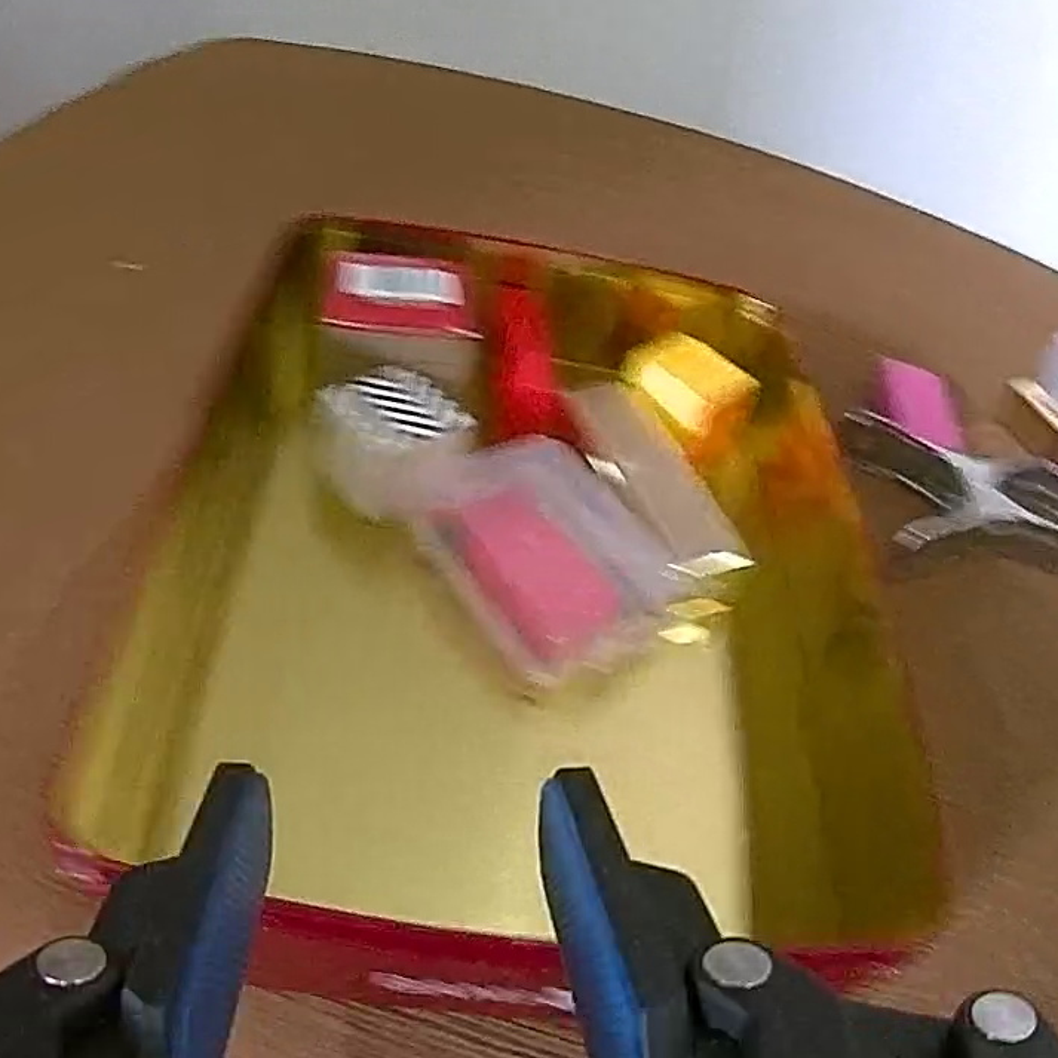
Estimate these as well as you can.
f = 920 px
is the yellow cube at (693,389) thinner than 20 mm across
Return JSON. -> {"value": false}
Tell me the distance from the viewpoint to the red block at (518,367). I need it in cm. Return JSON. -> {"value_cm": 29.1}
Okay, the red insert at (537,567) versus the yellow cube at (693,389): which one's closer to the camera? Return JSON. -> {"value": "red insert"}
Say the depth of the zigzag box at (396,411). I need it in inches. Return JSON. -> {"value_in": 10.3}
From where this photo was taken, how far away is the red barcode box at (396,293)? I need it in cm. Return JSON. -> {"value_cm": 28.2}
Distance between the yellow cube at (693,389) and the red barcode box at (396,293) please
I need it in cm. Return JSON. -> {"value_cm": 10.4}
